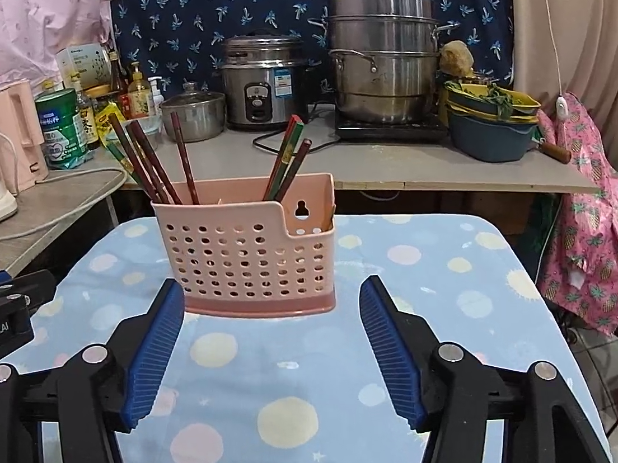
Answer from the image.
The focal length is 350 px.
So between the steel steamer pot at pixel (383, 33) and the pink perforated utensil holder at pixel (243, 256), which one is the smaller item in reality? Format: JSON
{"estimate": "pink perforated utensil holder"}
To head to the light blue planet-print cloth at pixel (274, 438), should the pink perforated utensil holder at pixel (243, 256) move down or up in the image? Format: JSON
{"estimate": "down"}
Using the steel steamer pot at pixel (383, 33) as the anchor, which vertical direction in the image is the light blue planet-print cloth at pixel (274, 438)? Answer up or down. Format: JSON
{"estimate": "down"}
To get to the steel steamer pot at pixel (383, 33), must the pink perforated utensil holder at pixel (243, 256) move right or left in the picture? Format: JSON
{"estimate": "right"}
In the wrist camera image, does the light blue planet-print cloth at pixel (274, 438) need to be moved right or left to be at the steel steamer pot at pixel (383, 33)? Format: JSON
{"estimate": "right"}
